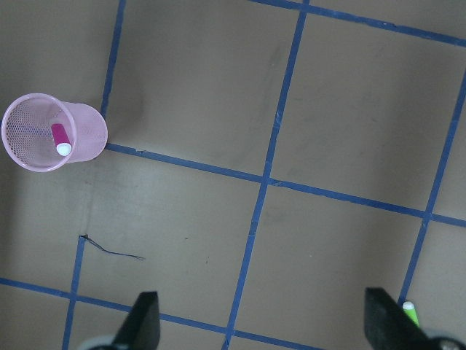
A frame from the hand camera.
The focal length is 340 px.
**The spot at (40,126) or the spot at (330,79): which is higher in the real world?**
the spot at (40,126)

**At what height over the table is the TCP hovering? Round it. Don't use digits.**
thirteen inches

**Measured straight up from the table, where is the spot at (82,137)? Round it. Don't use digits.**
three inches

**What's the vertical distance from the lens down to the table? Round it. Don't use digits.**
nineteen inches

